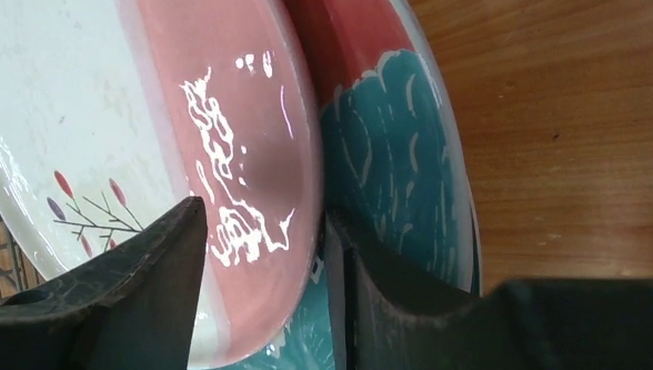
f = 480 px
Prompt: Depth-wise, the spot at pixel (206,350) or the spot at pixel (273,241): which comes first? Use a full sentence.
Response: Comparing the spot at pixel (206,350) and the spot at pixel (273,241), the smaller distance from the camera belongs to the spot at pixel (273,241).

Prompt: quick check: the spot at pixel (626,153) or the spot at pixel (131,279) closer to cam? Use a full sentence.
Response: Between the spot at pixel (626,153) and the spot at pixel (131,279), the one closer to the camera is the spot at pixel (131,279).

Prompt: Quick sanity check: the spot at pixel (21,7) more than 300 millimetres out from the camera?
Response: no

